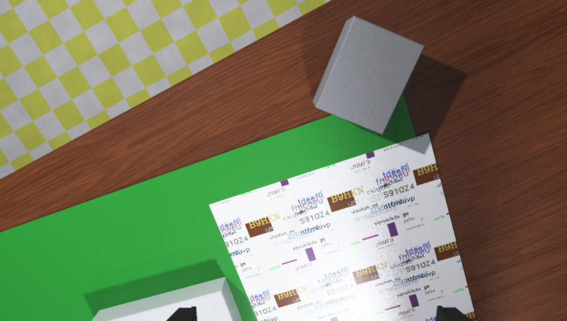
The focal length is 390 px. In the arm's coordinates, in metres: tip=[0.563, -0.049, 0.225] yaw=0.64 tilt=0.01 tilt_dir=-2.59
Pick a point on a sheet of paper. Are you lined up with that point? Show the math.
Sheet of paper: pixel (349, 241)
Where the gripper would land: (299, 151)
Gap right in the picture ≈ 0.048 m
Gap up in the picture ≈ -0.089 m
Picture right, in the arm's axes = (cos(yaw), sin(yaw)) = (cos(0.64), sin(0.64)) = (0.802, 0.597)
Picture up, in the arm's axes = (-sin(yaw), cos(yaw)) = (-0.597, 0.802)
Move = gap right * picture right + gap up * picture up = 0.048 * (0.802, 0.597) + (-0.089) * (-0.597, 0.802) = (0.092, -0.043) m
Target = tip + move = (0.563, -0.049) + (0.092, -0.043) = (0.655, -0.092) m
Length of the move = sqrt(0.092^2 + (-0.043)^2) = 0.102 m
Lined up (within 0.02 m)? 0.102 >= 0.02, so no
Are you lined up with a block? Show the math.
Block: pixel (367, 74)
Where the gripper would land: (299, 151)
Gap right in the picture ≈ 0.049 m
Gap up in the picture ≈ 0.069 m
Picture right, in the arm's axes = (cos(yaw), sin(yaw)) = (cos(0.64), sin(0.64)) = (0.802, 0.597)
Picture up, in the arm's axes = (-sin(yaw), cos(yaw)) = (-0.597, 0.802)
Move = gap right * picture right + gap up * picture up = 0.049 * (0.802, 0.597) + 0.069 * (-0.597, 0.802) = (-0.002, 0.085) m
Target = tip + move = (0.563, -0.049) + (-0.002, 0.085) = (0.561, 0.036) m
Length of the move = sqrt((-0.002)^2 + 0.085^2) = 0.085 m
Lined up (within 0.02 m)? 0.085 >= 0.02, so no
